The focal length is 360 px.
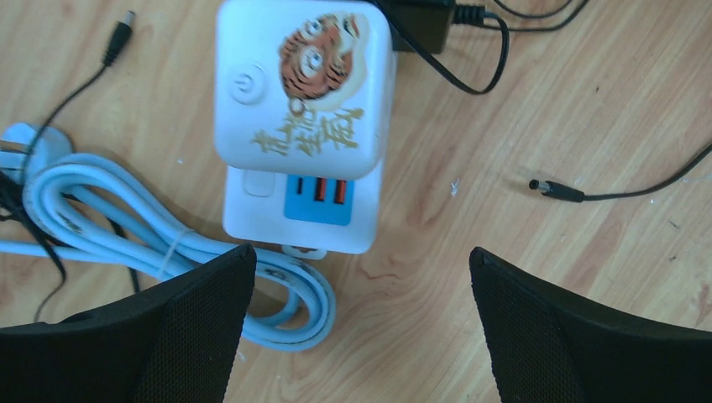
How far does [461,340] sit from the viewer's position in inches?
8.31

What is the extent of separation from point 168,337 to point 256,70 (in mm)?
81

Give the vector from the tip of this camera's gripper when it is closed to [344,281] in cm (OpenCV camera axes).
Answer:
(-1.0, 2.7, 6.5)

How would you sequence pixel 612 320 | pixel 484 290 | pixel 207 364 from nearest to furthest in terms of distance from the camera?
pixel 612 320 < pixel 207 364 < pixel 484 290

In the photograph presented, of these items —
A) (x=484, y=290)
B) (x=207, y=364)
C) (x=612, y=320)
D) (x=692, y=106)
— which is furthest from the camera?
(x=692, y=106)

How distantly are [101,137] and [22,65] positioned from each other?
0.217 ft

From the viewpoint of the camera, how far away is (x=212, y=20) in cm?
20.9

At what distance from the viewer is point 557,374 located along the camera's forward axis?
80mm

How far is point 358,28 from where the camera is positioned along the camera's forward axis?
4.38 inches

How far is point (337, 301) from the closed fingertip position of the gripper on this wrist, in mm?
78

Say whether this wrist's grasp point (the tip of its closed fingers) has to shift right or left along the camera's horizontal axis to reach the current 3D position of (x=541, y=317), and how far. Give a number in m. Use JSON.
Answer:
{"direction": "right", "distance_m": 0.044}

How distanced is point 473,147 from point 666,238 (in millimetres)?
116

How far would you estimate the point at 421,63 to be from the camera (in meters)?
0.200

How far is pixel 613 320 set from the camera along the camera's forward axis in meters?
0.075

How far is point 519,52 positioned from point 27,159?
278 millimetres

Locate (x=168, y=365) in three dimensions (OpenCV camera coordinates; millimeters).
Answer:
(-45, 37, 84)

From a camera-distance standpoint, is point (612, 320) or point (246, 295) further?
point (246, 295)

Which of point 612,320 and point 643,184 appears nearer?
point 612,320

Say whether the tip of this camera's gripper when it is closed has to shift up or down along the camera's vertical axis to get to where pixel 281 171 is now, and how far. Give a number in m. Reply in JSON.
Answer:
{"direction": "up", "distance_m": 0.030}

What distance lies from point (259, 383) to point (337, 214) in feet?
0.416

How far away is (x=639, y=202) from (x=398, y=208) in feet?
0.430

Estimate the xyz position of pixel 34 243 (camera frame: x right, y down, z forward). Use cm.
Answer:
(-19.1, 2.3, 20.9)

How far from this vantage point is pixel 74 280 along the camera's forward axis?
230 mm

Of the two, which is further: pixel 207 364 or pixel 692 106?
pixel 692 106

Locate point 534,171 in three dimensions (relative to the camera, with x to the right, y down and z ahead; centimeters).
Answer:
(9.5, -1.9, 19.9)

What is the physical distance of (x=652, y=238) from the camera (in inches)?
7.73

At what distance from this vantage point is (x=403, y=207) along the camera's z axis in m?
0.208
